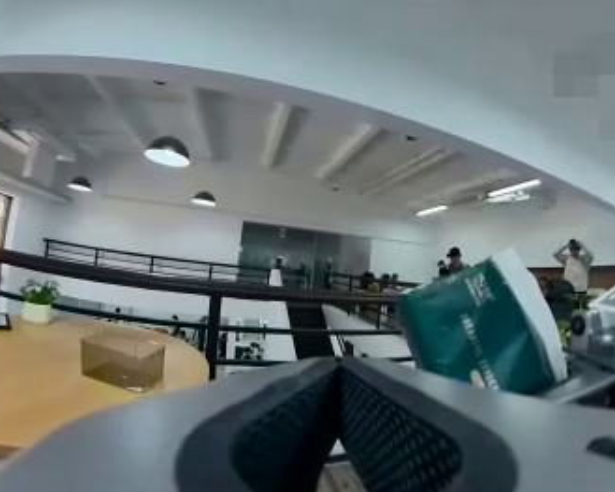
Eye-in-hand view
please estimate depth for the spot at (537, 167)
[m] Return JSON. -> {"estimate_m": 1.42}
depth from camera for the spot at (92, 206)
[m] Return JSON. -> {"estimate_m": 4.26}
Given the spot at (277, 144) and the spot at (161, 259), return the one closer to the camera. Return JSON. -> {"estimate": "spot at (277, 144)"}
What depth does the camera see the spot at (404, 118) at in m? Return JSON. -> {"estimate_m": 1.18}
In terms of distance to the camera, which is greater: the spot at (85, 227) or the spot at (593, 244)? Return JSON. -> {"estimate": "spot at (85, 227)"}
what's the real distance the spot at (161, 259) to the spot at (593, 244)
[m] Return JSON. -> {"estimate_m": 6.54}
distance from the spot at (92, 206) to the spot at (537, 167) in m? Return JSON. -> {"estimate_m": 5.89}
